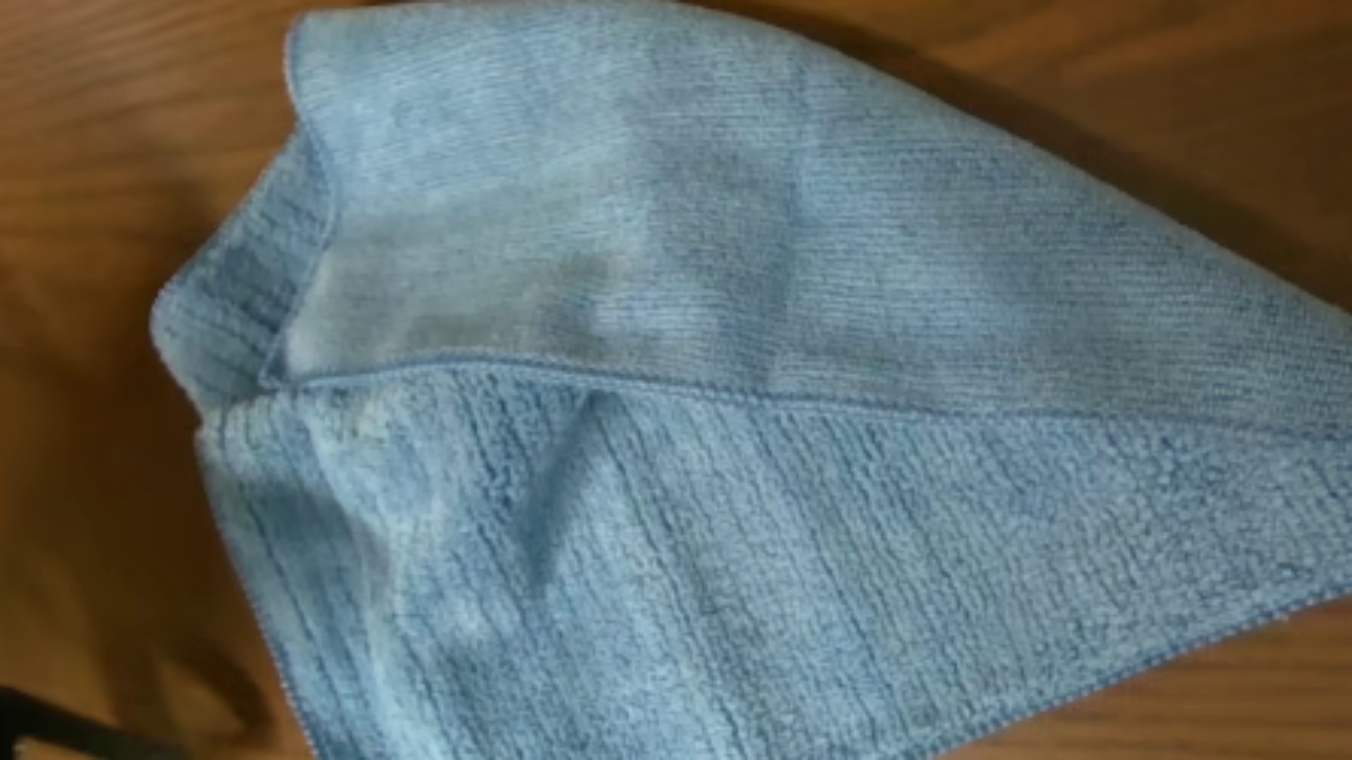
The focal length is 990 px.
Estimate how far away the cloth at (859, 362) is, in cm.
21.6
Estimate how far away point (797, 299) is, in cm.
20.8
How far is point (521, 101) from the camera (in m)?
0.25
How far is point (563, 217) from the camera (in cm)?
23.8
